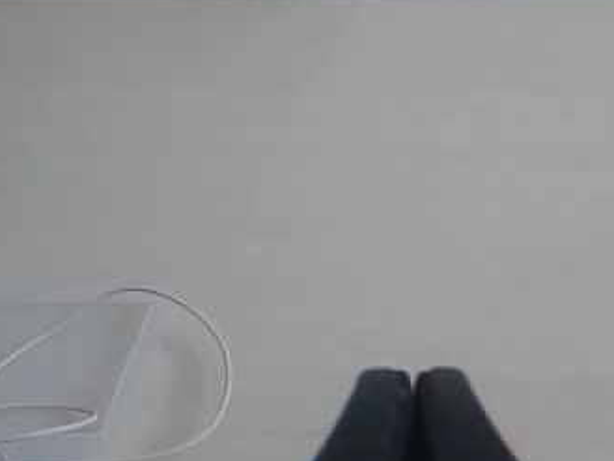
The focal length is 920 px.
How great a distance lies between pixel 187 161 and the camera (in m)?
0.527

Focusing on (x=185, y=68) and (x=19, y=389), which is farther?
(x=185, y=68)

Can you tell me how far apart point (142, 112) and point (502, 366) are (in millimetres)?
303

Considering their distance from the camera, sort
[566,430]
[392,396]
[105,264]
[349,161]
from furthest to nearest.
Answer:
[349,161] > [105,264] > [566,430] > [392,396]

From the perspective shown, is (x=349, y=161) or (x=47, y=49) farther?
(x=47, y=49)

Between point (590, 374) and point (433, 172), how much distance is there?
16.4cm

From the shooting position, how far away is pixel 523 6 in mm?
665

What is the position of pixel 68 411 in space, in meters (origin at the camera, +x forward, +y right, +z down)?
(0.382, -0.093, 0.071)

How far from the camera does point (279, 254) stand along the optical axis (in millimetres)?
449

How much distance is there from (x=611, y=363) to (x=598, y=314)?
2.9 centimetres

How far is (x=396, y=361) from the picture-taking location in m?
0.383

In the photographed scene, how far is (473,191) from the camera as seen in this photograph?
47.6 cm

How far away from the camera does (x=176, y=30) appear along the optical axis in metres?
0.679

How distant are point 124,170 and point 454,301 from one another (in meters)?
0.214

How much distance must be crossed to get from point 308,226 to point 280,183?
44 millimetres

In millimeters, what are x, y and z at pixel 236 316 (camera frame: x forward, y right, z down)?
(416, -31, 38)

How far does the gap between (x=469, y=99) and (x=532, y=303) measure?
0.631 feet

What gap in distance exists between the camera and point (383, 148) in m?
0.520

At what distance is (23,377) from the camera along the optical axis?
0.400m

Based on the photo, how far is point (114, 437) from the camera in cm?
36.8

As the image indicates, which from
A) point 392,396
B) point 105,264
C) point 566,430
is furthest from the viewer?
point 105,264

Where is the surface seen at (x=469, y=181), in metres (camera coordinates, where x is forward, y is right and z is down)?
(0.485, 0.086, -0.026)

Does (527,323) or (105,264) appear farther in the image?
(105,264)
